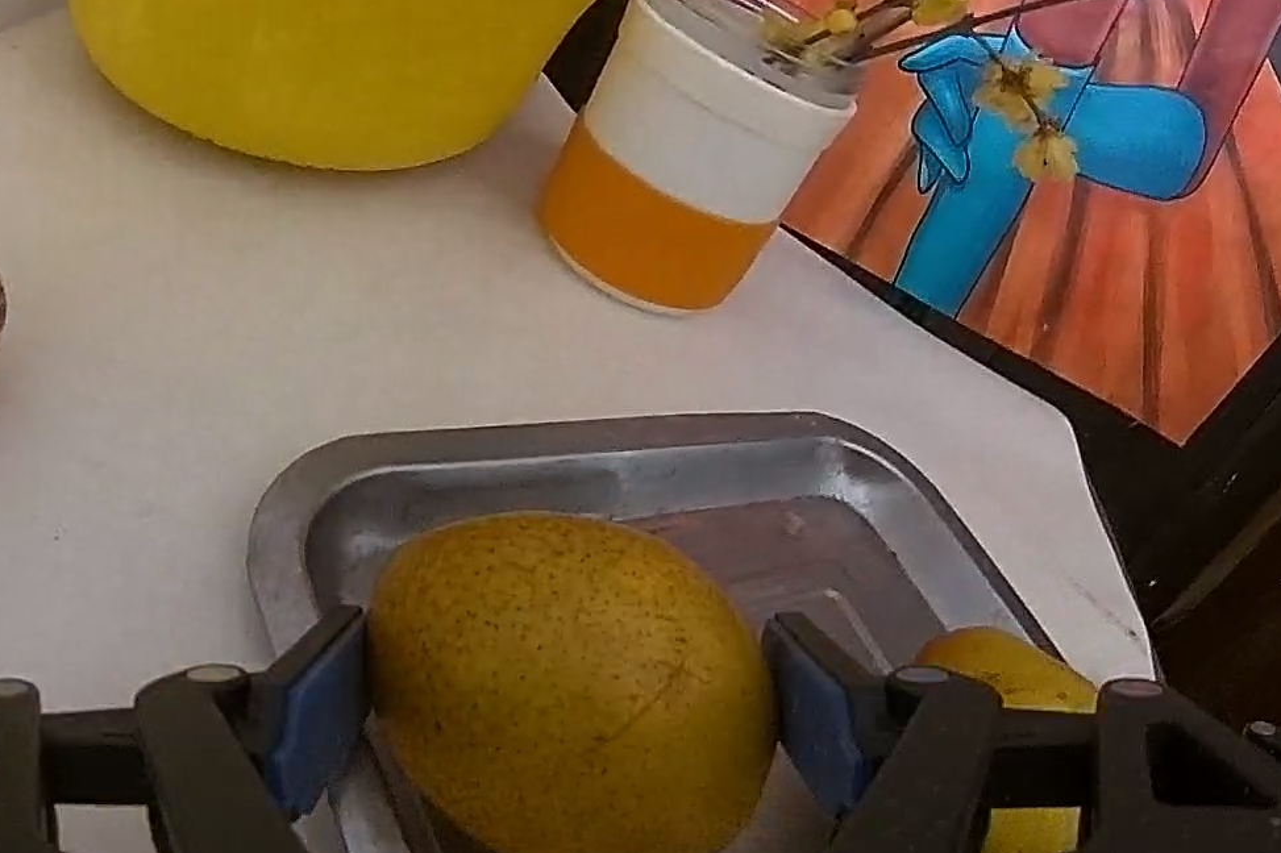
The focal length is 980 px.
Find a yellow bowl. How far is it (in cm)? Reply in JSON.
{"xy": [321, 42], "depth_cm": 24.8}
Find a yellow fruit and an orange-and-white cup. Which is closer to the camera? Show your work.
Yellow fruit: pixel (570, 690), depth: about 12.5 cm
Orange-and-white cup: pixel (679, 167), depth: about 29.8 cm
Compare the depths: 12.5 < 29.8
Closer: yellow fruit
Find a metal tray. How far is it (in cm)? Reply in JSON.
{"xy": [797, 512], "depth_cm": 27.3}
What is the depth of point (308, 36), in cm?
24.6
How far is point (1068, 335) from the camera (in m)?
0.723
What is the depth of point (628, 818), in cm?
12.4
